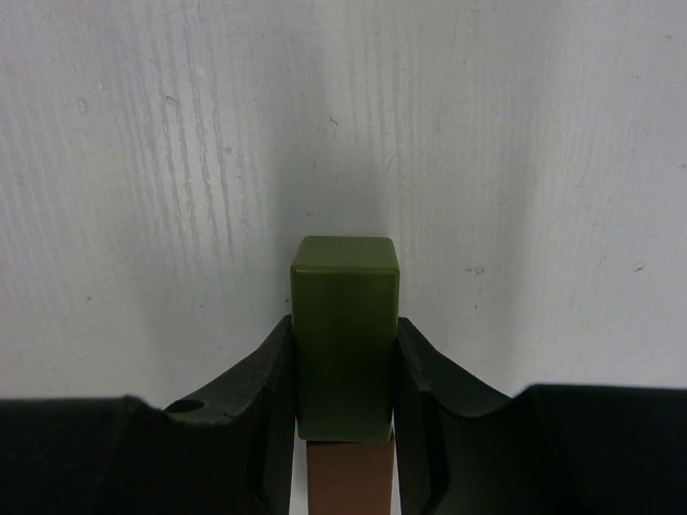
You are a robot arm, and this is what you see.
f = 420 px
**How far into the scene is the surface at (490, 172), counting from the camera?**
13.7cm

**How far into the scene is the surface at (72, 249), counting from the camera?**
13.2cm

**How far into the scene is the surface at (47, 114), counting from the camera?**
11.8cm

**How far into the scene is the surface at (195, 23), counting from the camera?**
11.4cm

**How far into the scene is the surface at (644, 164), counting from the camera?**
14.1cm

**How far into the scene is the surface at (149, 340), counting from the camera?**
14.6cm

